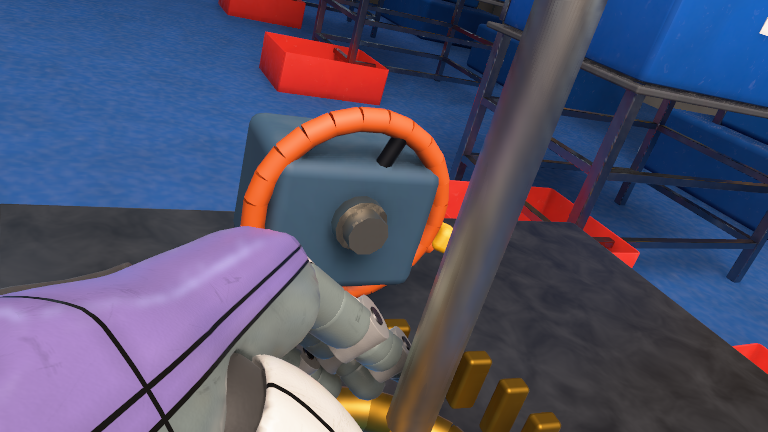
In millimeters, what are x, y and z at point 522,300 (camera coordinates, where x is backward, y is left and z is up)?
(-789, -192, -117)

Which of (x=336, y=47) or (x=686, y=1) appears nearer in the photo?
(x=686, y=1)

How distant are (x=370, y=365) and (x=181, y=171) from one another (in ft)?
8.674

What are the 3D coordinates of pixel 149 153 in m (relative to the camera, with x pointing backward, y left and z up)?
(-2.725, 1.121, 0.299)

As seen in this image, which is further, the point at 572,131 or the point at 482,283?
the point at 572,131

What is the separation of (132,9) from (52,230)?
538.8 cm

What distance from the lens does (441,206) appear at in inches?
22.76

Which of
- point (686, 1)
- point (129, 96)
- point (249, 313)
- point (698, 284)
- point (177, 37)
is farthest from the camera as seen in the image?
point (177, 37)

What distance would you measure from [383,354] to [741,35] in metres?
2.566

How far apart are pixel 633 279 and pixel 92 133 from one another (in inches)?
103.15

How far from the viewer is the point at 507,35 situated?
2.732 metres

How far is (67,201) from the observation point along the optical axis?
7.145ft

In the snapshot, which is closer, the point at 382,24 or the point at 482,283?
the point at 482,283

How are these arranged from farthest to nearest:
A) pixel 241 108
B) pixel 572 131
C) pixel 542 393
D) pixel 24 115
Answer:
pixel 572 131 > pixel 241 108 > pixel 24 115 > pixel 542 393

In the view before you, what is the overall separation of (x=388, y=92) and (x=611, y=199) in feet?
6.909

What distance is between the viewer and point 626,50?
7.175 feet

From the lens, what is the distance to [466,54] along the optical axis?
8.220 m

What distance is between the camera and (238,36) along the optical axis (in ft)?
17.831

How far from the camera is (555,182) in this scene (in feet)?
13.013

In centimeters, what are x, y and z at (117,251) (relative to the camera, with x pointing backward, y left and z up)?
(-65.0, 30.4, -4.0)

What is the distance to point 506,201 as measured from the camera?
5.77 inches

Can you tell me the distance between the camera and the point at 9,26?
3892 millimetres

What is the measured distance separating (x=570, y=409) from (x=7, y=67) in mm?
3655
